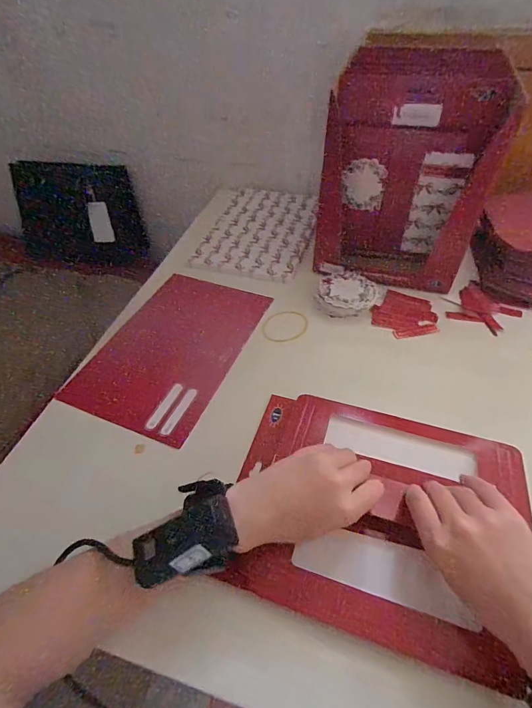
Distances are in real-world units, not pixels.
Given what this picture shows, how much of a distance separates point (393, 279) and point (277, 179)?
33.9 cm

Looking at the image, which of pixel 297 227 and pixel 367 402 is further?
pixel 297 227

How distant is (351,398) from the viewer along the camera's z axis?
1.471ft

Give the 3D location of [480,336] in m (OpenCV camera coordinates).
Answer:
(0.278, -0.023, 0.493)

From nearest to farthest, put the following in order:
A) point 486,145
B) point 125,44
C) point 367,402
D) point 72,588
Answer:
point 72,588 < point 367,402 < point 125,44 < point 486,145

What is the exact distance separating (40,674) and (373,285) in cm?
51.1

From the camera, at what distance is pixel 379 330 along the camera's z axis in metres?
0.501

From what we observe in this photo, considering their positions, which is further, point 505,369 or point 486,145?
point 486,145

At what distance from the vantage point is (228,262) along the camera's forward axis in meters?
0.599

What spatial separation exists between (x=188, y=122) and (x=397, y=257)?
0.405m

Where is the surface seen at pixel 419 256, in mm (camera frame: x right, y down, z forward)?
(222, -142, 552)

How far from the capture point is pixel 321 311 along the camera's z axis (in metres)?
0.518

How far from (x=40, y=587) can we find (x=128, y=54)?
62.4cm

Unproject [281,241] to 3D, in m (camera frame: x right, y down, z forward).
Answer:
(0.027, -0.189, 0.636)

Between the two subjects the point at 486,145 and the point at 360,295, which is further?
the point at 486,145

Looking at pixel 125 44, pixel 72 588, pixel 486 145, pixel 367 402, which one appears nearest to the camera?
pixel 72 588

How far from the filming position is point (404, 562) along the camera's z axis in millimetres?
304

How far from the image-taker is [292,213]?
0.691 meters

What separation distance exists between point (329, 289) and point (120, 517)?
0.377 meters

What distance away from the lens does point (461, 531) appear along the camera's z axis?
27.2 centimetres

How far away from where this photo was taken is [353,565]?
1.027 ft

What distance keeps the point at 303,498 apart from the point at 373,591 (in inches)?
3.87

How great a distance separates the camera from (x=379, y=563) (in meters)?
0.310
